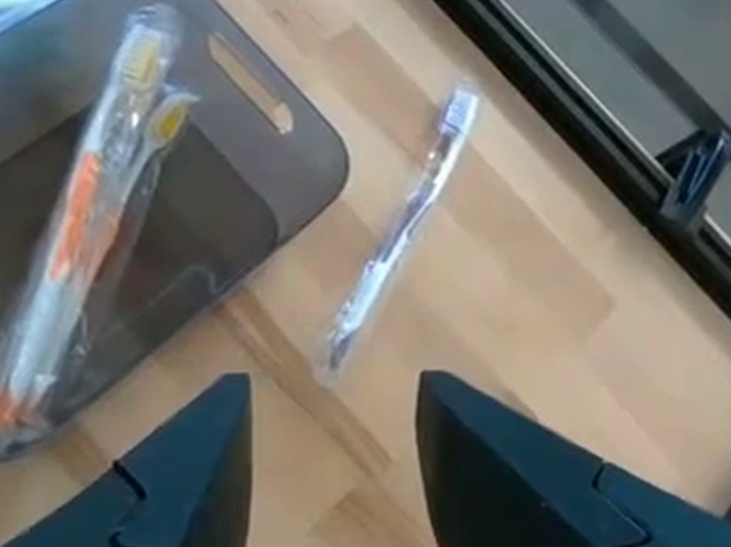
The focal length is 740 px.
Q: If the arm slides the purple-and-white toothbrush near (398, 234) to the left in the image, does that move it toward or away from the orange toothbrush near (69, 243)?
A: Toward
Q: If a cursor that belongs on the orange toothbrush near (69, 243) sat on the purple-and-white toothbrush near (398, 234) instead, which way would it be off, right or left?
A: Right
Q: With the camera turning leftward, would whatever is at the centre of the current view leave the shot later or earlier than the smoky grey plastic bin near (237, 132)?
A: Earlier
